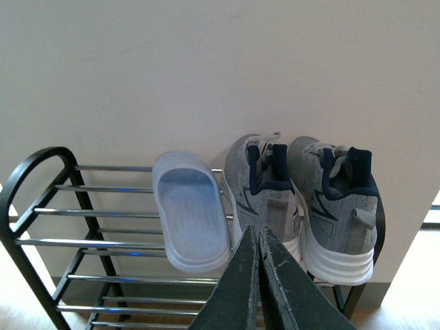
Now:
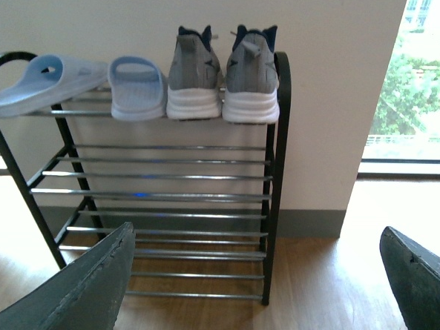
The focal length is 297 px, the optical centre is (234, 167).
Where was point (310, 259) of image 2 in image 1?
hidden
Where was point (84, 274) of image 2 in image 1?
on the gripper
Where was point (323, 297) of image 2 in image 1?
hidden
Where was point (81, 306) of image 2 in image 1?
on the gripper
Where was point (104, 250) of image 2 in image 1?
on the gripper
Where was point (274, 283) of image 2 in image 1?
hidden
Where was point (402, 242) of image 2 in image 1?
on the gripper
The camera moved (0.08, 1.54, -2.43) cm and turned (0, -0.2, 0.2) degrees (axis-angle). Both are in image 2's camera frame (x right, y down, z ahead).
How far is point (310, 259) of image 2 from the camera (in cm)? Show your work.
Same point in image 1: hidden, so can't triangulate
Estimated depth: about 86.6 cm
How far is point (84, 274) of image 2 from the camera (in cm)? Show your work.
Same point in image 1: it moves with the camera, so can't triangulate
Estimated depth: about 7.2 cm
